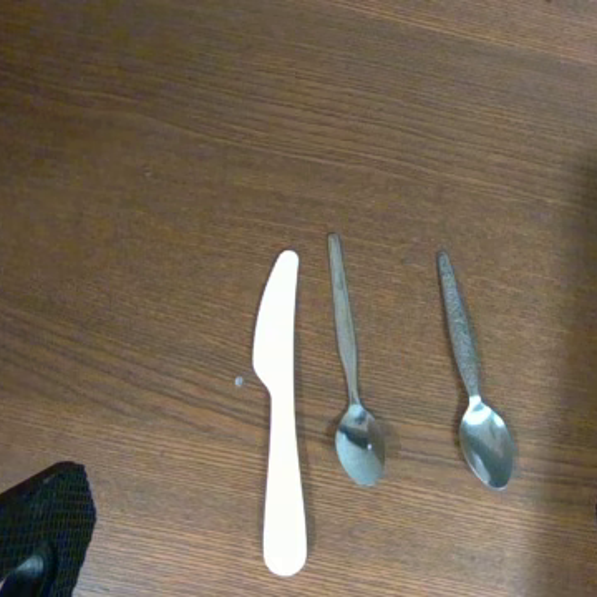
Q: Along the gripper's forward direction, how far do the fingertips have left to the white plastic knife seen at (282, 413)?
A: 16.8 centimetres
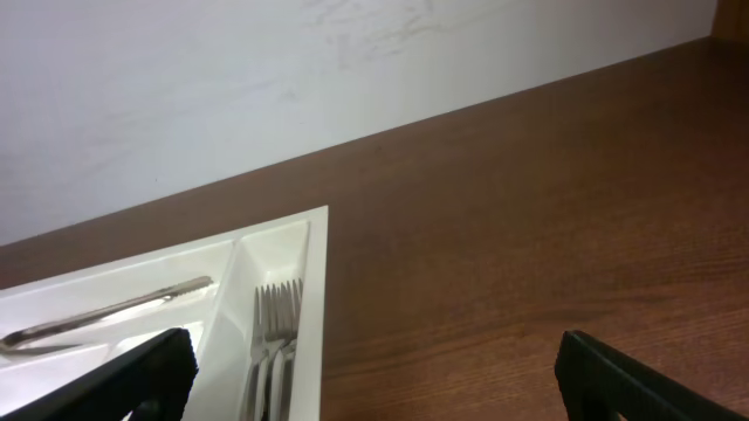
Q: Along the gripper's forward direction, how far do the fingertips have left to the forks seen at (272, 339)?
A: 17.0 centimetres
